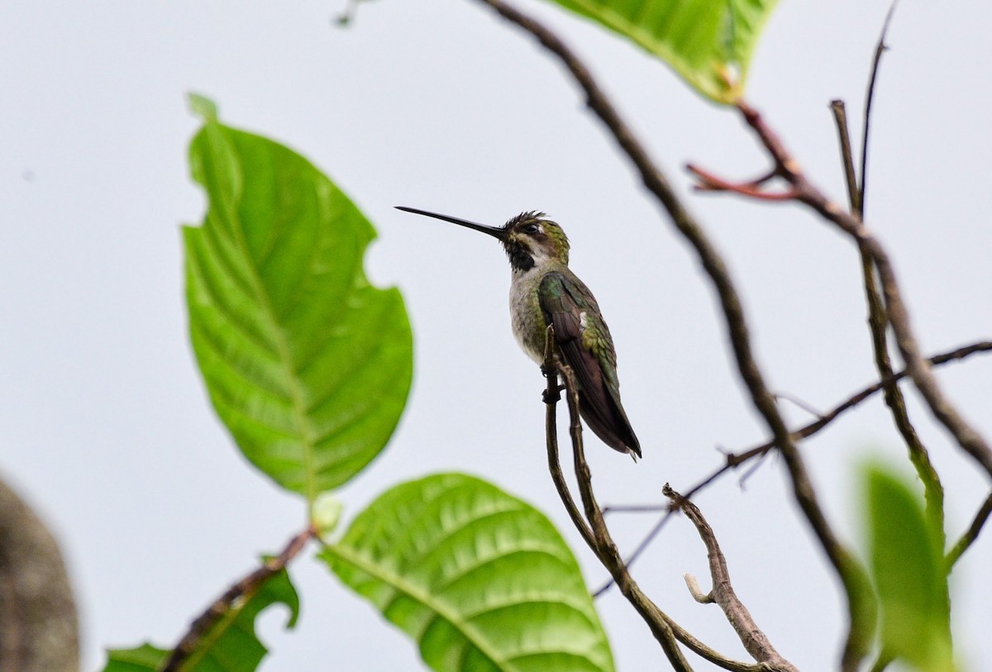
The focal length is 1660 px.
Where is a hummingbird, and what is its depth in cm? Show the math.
Position in the image: (561, 312)
Opposite edges: (506, 223), (636, 457)
Apparent size = sqrt((636 - 506)^2 + (457 - 223)^2) = 268 px
Physical size: about 7.8 cm
Distance = focal length * physical size / apparent size = 1660 * 7.8 / 268 = 48.3 cm
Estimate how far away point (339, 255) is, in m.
0.170
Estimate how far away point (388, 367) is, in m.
0.170
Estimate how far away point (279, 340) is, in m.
0.170
